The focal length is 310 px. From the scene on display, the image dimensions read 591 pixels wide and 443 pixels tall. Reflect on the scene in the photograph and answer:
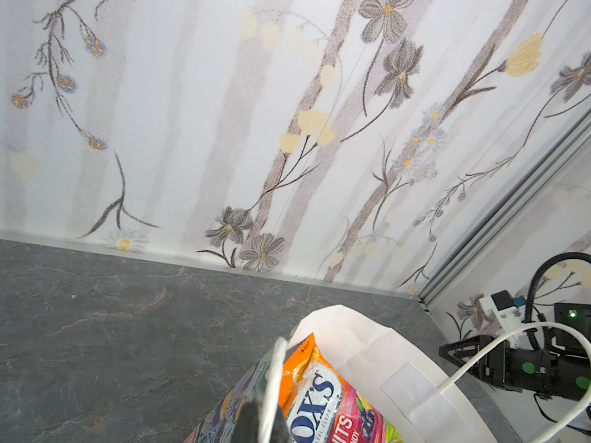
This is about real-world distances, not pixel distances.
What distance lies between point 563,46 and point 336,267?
1.993 ft

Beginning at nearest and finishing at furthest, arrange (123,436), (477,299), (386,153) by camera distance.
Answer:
(123,436)
(386,153)
(477,299)

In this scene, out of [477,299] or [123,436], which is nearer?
[123,436]

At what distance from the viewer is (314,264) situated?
0.783 metres

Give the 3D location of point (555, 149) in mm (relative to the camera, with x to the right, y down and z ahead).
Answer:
(614, -157, 828)

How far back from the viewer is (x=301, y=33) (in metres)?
0.486

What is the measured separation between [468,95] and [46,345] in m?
0.812

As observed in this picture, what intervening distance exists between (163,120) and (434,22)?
46.4 centimetres

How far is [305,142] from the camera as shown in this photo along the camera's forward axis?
59.4cm

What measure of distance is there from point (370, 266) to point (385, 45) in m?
0.505

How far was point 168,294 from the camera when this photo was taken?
0.513 m

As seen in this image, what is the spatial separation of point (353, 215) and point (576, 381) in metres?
0.435

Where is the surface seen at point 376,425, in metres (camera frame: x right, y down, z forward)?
(0.067, 0.162, 0.266)

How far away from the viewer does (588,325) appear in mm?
458

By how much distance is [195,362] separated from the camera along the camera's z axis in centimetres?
44.7

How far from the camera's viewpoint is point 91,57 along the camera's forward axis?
0.396 meters

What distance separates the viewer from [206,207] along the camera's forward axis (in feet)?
1.924

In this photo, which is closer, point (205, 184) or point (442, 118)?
point (205, 184)

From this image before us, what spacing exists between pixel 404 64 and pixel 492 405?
2.377 ft

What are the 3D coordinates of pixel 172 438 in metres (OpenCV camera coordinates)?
(-0.151, 0.249, 0.356)

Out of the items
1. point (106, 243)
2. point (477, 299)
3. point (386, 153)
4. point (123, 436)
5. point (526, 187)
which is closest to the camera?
point (123, 436)

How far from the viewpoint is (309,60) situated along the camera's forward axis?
514 mm

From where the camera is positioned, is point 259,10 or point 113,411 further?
point 259,10
